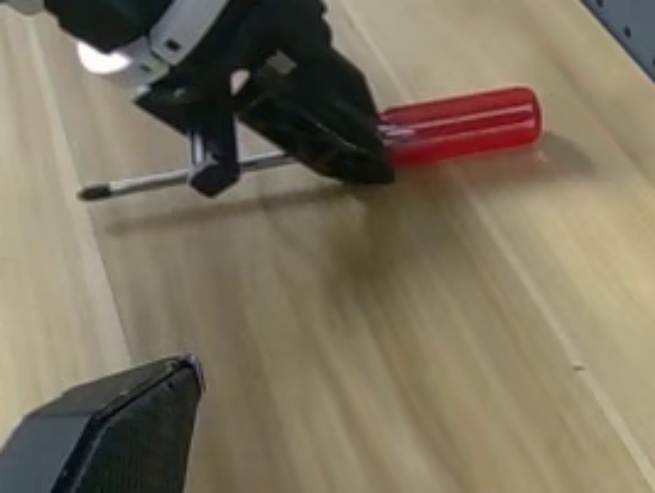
1. Tell me if the spot at (310,163) is nearer to the camera than 50 centimetres. Reply YES or NO.
YES
2. Report the depth value at the spot at (420,177). Round it.
38 centimetres.
3. How much distance lies between the spot at (580,138) and the spot at (310,163), point to point? Round it.
It comes to 11 centimetres.
4. Estimate the real-world distance between the spot at (420,177) and the spot at (648,133). Round it.
Approximately 9 centimetres.
